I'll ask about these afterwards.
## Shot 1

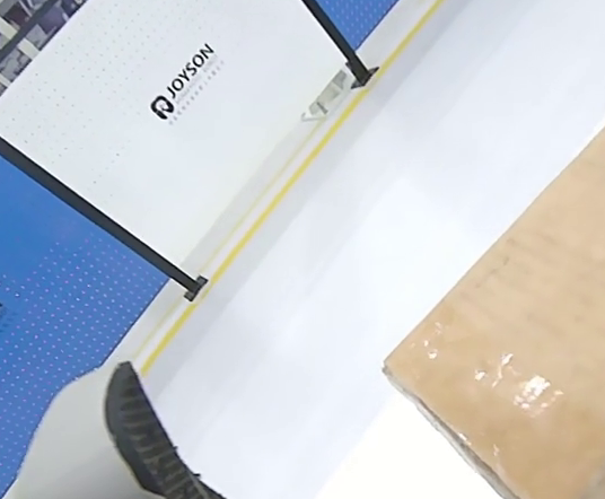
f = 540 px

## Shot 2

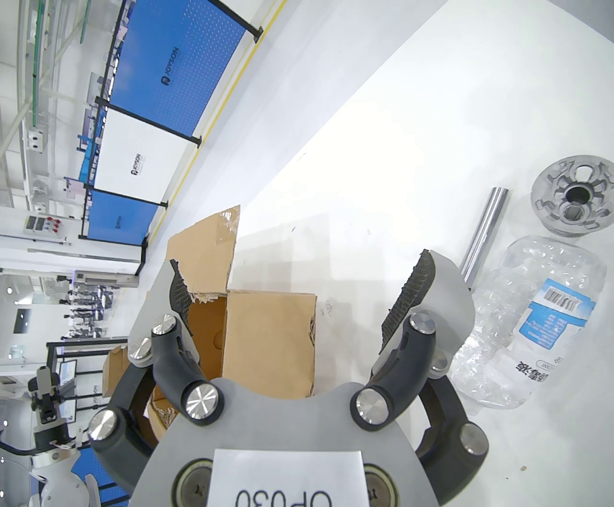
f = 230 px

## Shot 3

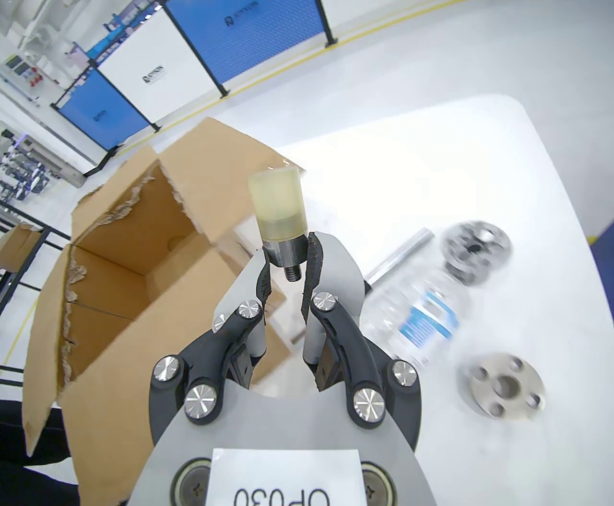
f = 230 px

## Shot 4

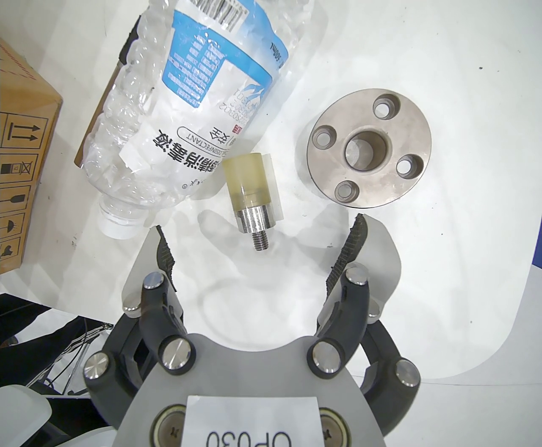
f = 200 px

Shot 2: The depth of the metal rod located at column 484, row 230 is 0.22 meters.
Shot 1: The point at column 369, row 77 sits 3.08 meters from the camera.
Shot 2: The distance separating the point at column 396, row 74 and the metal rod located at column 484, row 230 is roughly 0.27 meters.
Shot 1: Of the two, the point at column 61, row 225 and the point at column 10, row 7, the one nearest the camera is the point at column 61, row 225.
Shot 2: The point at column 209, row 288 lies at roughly 0.30 meters from the camera.
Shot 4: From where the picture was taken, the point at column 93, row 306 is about 0.22 meters away.
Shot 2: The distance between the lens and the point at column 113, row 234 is 3.94 meters.
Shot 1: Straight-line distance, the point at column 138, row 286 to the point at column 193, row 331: 0.40 meters.
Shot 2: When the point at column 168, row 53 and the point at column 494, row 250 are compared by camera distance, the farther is the point at column 168, row 53.
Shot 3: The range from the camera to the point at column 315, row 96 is 1.84 meters.
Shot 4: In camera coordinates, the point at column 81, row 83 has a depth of 0.17 meters.
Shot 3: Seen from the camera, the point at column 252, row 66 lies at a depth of 2.52 meters.
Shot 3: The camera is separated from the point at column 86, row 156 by 3.57 meters.
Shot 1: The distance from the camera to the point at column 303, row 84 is 2.99 meters.
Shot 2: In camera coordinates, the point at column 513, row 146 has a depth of 0.22 meters.
